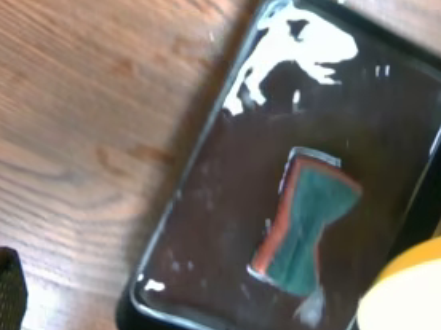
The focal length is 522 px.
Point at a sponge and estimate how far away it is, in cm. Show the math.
Location: (307, 224)
Opposite edges: (282, 291), (333, 157)
Apparent size = √((333 - 282)² + (291 - 157)²) = 143 px
Actual size ≈ 11.1 cm
Depth = focal length × actual size / apparent size = 522 × 11.1 / 143 = 40.5 cm
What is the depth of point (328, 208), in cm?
39.8
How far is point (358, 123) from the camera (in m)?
0.397
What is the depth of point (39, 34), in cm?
35.6
